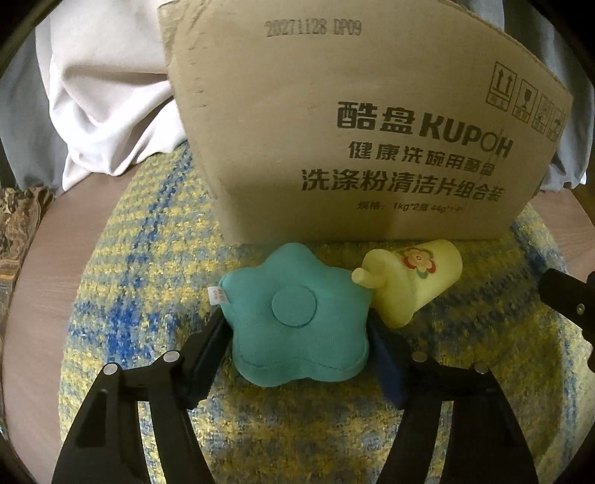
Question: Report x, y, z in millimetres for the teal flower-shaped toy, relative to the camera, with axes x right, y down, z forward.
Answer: 0, 27, 100

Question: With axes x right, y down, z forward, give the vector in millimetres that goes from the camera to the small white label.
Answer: -37, 21, 104

